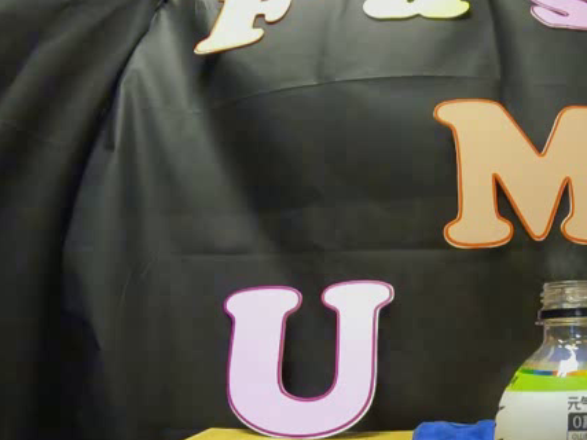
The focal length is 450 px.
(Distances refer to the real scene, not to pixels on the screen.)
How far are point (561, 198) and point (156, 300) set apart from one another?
2.443 ft

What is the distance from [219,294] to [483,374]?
471mm

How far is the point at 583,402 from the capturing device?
0.108 metres

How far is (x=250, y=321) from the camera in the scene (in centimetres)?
72.3

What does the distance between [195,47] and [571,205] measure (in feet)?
2.952

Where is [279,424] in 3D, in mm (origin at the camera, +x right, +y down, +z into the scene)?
(-35, 357, 625)

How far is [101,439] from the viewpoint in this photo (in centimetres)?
70.4

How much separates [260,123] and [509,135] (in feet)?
1.503

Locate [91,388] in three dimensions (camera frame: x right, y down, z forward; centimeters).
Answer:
(-41.4, 32.5, 73.8)

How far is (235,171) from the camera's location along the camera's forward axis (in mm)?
823

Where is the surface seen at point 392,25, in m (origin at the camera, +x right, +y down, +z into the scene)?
(0.173, -0.498, 0.872)

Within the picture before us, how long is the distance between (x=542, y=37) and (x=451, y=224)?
551 millimetres

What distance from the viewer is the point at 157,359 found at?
0.736 metres

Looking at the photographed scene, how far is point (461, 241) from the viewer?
2.207 ft

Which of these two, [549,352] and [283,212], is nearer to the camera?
[549,352]

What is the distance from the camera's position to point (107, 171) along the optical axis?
86.7 centimetres

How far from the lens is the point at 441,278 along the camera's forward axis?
66.7 centimetres

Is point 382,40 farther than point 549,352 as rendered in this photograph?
Yes

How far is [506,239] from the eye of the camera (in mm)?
659

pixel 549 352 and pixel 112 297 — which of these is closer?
pixel 549 352

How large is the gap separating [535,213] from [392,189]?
0.246m
